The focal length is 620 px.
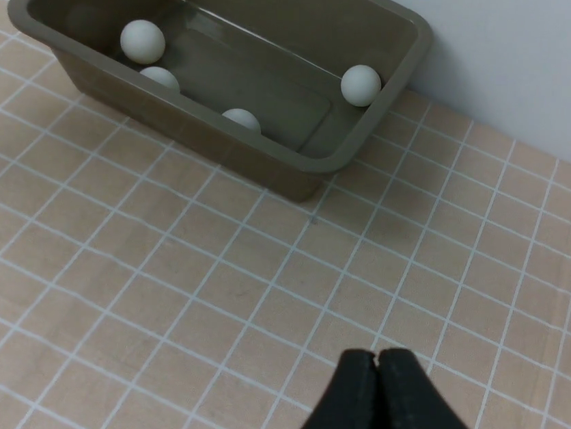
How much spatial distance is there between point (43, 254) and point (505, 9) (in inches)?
17.12

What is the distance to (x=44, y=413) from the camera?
433mm

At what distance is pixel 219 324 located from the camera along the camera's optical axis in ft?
1.57

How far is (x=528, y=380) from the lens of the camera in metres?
0.47

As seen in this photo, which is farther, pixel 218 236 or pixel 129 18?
pixel 129 18

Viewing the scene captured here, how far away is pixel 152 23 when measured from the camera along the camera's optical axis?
0.60 meters

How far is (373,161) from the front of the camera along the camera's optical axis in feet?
1.92

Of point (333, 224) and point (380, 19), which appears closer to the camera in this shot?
point (333, 224)

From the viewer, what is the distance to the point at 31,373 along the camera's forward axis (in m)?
0.45

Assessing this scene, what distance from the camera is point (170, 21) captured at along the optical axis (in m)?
0.66

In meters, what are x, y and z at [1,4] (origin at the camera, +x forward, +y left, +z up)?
(0.648, 0.274, 0.204)

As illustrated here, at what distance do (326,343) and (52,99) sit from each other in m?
0.33

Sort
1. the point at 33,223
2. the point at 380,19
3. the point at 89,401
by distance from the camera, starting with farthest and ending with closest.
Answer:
the point at 380,19 → the point at 33,223 → the point at 89,401

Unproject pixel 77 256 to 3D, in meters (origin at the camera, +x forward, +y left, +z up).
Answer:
(0.501, 0.159, -0.033)

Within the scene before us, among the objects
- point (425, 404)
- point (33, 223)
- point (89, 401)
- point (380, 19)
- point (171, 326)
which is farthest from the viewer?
point (380, 19)

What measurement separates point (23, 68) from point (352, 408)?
593 millimetres

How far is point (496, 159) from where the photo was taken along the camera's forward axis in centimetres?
60.5

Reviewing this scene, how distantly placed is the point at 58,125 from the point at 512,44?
1.353ft

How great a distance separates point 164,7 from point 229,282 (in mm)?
322

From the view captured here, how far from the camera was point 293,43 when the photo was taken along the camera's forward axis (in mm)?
648

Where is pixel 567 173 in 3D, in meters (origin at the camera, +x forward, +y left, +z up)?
(0.604, -0.285, 0.042)

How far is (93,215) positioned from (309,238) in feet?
0.57
